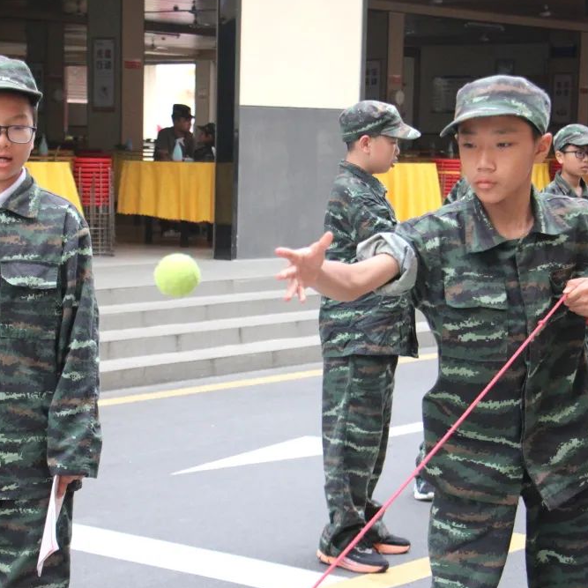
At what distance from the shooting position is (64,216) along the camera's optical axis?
3.96 metres

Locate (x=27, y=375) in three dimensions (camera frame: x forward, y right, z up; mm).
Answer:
(3866, -771, -238)

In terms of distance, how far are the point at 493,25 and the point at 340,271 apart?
29863 millimetres

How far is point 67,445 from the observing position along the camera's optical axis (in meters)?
3.81

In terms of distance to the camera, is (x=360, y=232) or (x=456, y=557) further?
(x=360, y=232)

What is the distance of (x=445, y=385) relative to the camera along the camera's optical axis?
376 centimetres

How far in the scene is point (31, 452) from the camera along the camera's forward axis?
12.6 feet

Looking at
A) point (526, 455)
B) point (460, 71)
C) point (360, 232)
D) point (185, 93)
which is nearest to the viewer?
point (526, 455)

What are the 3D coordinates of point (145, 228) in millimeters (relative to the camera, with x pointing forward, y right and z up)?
(18563, -2073, 908)

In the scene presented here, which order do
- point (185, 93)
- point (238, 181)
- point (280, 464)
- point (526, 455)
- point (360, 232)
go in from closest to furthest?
point (526, 455), point (360, 232), point (280, 464), point (238, 181), point (185, 93)

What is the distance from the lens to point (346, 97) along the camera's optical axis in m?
15.8

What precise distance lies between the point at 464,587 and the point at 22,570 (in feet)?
4.11

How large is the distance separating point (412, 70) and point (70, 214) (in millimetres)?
33876

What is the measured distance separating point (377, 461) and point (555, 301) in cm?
258

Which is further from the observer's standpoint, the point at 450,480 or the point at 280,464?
the point at 280,464

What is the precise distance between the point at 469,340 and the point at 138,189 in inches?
548

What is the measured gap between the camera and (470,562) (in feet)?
12.1

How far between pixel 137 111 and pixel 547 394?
69.2 ft

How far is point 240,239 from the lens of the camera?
1498 cm

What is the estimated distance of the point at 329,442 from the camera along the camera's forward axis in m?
5.99

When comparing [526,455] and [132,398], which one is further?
[132,398]

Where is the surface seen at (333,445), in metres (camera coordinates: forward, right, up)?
(5.95, 0.18, -0.68)

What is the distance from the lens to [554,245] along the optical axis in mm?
3736
